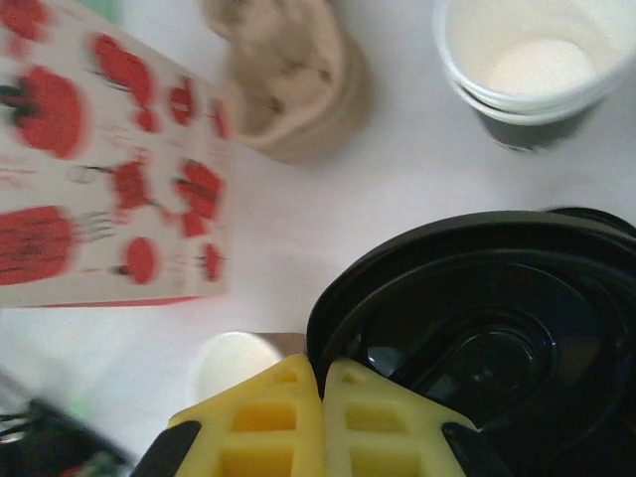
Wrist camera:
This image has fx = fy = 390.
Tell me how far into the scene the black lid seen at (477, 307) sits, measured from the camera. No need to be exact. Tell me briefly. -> Roughly 97 millimetres.
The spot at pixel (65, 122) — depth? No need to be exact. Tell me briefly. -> Approximately 252 millimetres.
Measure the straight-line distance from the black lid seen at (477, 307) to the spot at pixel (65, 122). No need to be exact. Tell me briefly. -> It comes to 273 millimetres.
